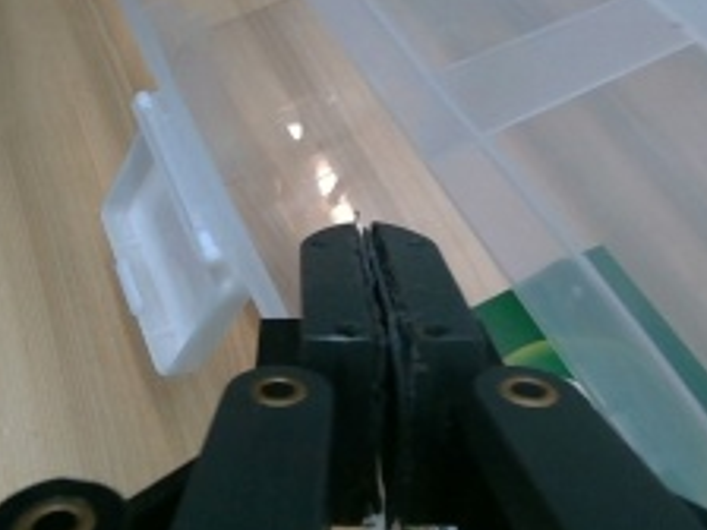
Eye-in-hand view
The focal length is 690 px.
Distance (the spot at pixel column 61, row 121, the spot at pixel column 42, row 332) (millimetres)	109
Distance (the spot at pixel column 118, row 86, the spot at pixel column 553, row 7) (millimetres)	213
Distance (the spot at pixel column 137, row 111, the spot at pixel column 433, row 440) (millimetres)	147
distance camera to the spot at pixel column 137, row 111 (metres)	0.19
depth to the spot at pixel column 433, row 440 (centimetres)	8
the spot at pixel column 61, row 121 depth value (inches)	12
